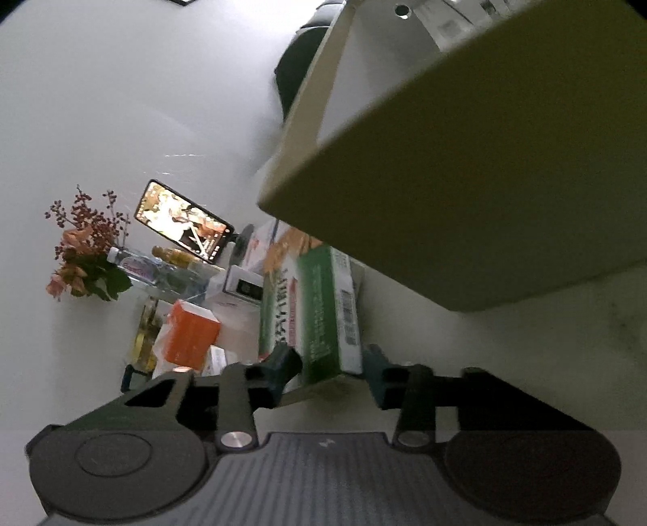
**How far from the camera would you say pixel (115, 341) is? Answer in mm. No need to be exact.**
roughly 562 millimeters

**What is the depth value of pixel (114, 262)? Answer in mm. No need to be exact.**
roughly 484 millimeters

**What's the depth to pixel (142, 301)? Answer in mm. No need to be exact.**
roughly 619 millimeters

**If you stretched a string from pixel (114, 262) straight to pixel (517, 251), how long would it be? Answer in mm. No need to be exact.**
roughly 622 millimeters

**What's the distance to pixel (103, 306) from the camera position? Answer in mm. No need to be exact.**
roughly 559 millimeters

